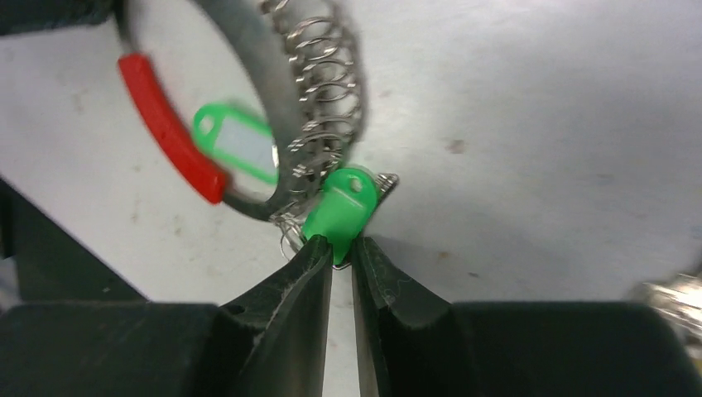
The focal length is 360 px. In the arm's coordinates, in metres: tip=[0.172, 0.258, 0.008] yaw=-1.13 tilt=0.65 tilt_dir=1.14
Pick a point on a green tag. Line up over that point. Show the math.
Green tag: pixel (337, 219)
Going straight down, the gripper lands at: (341, 241)
Gap right in the picture ≈ 0.000 m
Gap up in the picture ≈ 0.011 m
Picture right, in the arm's axes = (cos(yaw), sin(yaw)) = (cos(-1.13), sin(-1.13)) = (0.427, -0.904)
Picture up, in the arm's axes = (-sin(yaw), cos(yaw)) = (0.904, 0.427)
Move = gap right * picture right + gap up * picture up = 0.000 * (0.427, -0.904) + 0.011 * (0.904, 0.427) = (0.010, 0.005) m
Goal = tip + move = (0.172, 0.258) + (0.010, 0.005) = (0.182, 0.263) m
Distance to move = sqrt(0.010^2 + 0.005^2) = 0.011 m
Lined up before moving (within 0.02 m)? 0.011 < 0.02, so yes
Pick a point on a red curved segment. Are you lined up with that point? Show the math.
Red curved segment: pixel (196, 167)
Going straight down, the gripper lands at: (341, 241)
Gap right in the picture ≈ -0.074 m
Gap up in the picture ≈ 0.023 m
Picture right, in the arm's axes = (cos(yaw), sin(yaw)) = (cos(-1.13), sin(-1.13)) = (0.427, -0.904)
Picture up, in the arm's axes = (-sin(yaw), cos(yaw)) = (0.904, 0.427)
Move = gap right * picture right + gap up * picture up = -0.074 * (0.427, -0.904) + 0.023 * (0.904, 0.427) = (-0.011, 0.077) m
Goal = tip + move = (0.172, 0.258) + (-0.011, 0.077) = (0.161, 0.335) m
Distance to move = sqrt((-0.011)^2 + 0.077^2) = 0.078 m
Lined up (within 0.02 m)? 0.078 >= 0.02, so no
